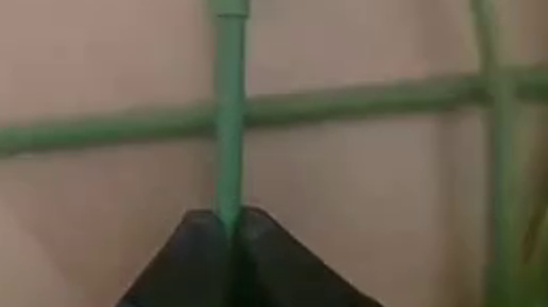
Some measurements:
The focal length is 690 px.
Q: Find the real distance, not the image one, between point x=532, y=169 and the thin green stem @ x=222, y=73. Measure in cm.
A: 5
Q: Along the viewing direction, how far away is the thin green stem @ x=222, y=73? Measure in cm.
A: 12
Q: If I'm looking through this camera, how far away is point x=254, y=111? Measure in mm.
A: 117
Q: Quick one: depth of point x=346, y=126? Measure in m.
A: 0.12
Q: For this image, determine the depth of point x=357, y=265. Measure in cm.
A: 12
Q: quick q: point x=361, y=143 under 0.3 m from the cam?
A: Yep.
